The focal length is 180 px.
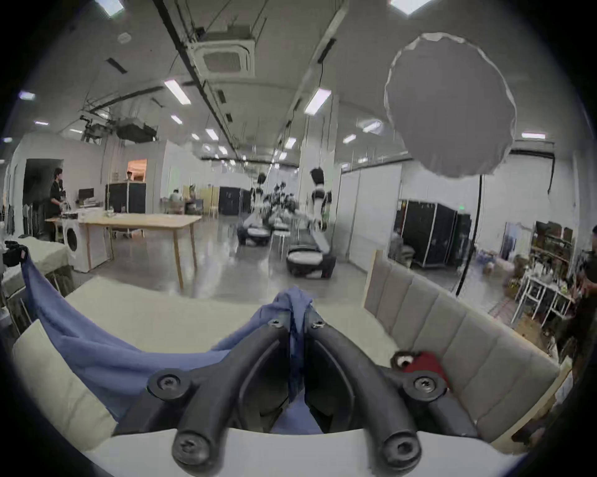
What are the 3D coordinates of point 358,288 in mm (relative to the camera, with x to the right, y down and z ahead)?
(820, 688, 2279)

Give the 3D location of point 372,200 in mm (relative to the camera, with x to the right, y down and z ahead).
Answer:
(1220, -640, 2735)

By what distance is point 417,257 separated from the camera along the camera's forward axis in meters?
3.335

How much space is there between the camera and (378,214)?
257.2 centimetres

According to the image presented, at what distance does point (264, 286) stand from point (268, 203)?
203.9cm

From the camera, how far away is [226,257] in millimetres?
2899

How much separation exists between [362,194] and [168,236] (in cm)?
446.6

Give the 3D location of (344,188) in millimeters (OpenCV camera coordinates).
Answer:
(969, -1082, 3598)

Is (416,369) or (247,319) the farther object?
(247,319)

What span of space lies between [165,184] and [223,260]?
5.157 m

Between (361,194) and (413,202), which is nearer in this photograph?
(361,194)

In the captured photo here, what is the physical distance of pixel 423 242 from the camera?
320.7 cm

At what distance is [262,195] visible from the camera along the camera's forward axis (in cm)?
351.7

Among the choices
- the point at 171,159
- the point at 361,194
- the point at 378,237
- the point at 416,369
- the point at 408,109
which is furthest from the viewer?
the point at 171,159

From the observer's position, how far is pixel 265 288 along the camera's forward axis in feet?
6.740

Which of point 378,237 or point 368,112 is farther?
point 368,112

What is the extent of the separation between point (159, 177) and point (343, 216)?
6489mm

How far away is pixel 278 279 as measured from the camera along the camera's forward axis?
7.766 ft

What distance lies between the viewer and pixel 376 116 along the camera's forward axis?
214.12 inches

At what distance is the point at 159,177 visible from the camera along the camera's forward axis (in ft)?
16.275

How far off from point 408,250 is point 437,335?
3396 millimetres

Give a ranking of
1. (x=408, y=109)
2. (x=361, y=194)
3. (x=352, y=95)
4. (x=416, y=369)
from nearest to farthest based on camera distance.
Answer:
1. (x=416, y=369)
2. (x=408, y=109)
3. (x=361, y=194)
4. (x=352, y=95)

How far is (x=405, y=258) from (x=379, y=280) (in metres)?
2.920
